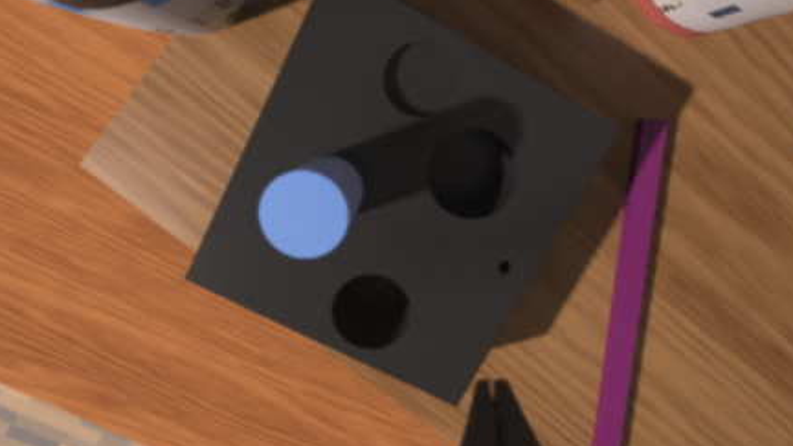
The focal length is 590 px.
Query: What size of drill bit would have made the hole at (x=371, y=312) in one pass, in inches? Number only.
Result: 1.2
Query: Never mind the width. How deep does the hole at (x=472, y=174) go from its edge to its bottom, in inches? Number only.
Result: 1.4
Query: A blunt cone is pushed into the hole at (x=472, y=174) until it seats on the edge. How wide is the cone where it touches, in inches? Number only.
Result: 1.3
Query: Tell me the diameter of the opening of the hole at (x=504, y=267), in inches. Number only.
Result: 0.2
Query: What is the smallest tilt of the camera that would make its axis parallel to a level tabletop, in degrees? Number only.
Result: 80
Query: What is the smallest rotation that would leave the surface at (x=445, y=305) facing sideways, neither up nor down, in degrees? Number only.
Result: 90
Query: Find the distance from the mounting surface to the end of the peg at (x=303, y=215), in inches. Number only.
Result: 2.2
